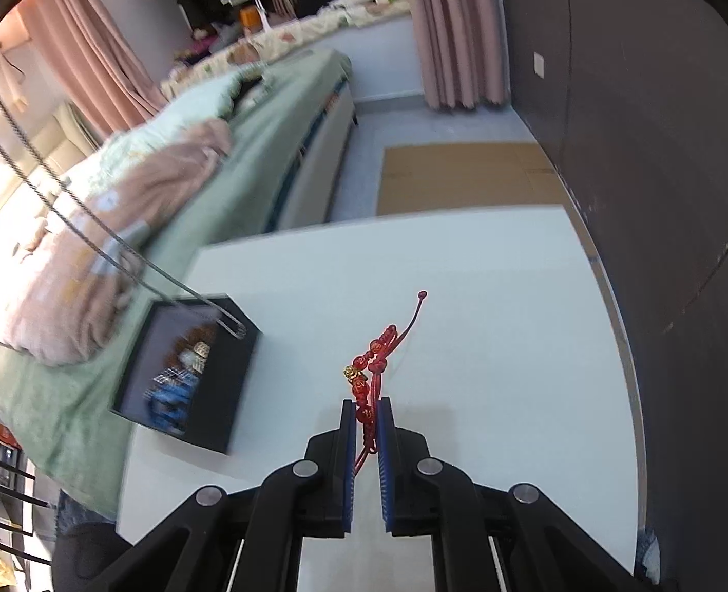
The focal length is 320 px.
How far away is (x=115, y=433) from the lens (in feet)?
0.84

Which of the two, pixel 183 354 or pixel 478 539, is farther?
pixel 183 354

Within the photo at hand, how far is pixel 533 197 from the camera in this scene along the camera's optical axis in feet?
3.04

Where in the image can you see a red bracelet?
(379, 354)

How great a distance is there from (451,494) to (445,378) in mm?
160

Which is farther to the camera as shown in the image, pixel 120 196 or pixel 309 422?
pixel 120 196

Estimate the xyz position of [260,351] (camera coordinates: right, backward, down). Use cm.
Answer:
(-9.2, -26.9, 4.8)

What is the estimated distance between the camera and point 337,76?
3.741ft

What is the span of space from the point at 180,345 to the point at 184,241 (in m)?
0.23

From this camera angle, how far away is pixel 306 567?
0.500ft

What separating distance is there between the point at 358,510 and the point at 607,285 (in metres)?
0.85

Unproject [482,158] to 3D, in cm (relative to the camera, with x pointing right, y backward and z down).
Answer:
(46.6, -111.5, -55.8)

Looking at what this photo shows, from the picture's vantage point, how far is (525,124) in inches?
47.74

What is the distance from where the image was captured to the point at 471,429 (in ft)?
0.62

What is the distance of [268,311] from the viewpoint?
0.965 ft

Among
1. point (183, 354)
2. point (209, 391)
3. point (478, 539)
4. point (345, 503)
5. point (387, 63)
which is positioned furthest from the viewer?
point (387, 63)

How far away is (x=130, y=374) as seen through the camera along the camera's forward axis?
224mm

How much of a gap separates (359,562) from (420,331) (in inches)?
6.96
